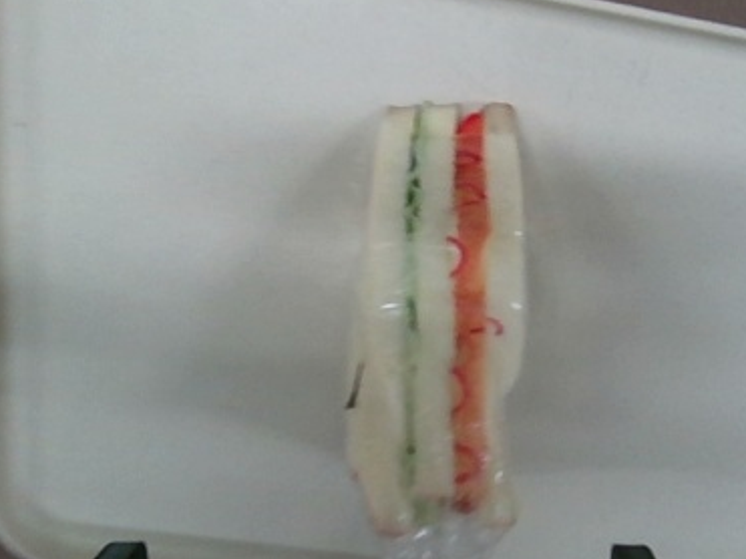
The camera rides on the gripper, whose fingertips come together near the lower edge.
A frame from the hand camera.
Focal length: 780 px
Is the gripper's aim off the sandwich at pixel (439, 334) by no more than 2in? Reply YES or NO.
YES
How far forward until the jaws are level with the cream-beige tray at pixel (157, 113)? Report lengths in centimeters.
The cream-beige tray at pixel (157, 113): 13.7cm.
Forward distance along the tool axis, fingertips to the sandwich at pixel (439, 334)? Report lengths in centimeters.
That'd be 7.9cm.
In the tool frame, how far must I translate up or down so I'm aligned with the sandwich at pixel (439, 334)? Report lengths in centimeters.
You'd move 3.1cm up.
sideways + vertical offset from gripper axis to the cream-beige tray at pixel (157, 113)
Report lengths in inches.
It's 3.6in to the left and 3.9in up.
